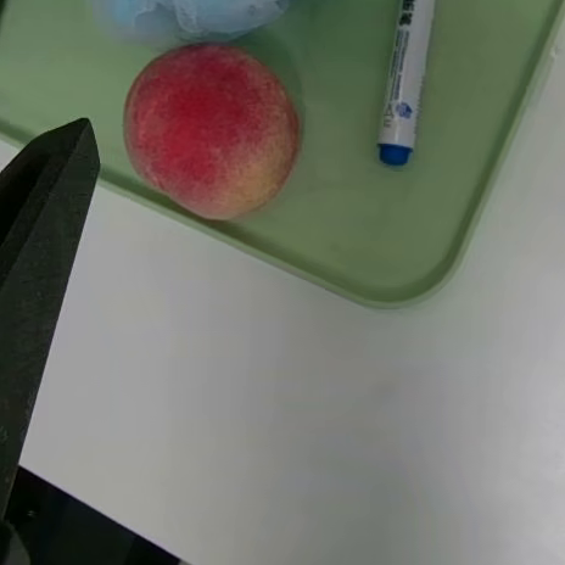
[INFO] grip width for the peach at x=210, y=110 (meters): 0.07
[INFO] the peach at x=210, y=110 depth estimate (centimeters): 31
